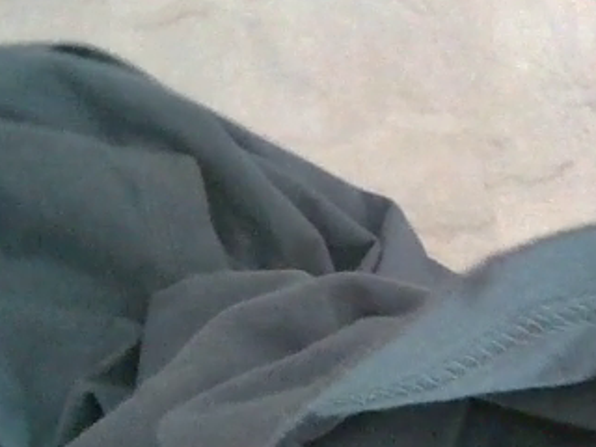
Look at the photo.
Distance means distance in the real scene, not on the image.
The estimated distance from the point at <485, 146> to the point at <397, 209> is 10.9 cm.
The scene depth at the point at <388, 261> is 36.5 cm.
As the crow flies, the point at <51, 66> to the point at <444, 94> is 24.4 cm.
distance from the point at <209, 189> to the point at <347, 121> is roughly 11.9 cm
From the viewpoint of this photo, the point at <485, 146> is 47.6 cm away.
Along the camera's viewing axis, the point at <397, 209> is 40.3 cm out.
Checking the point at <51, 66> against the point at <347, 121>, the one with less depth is the point at <51, 66>.
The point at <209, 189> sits 33.5 cm from the camera.
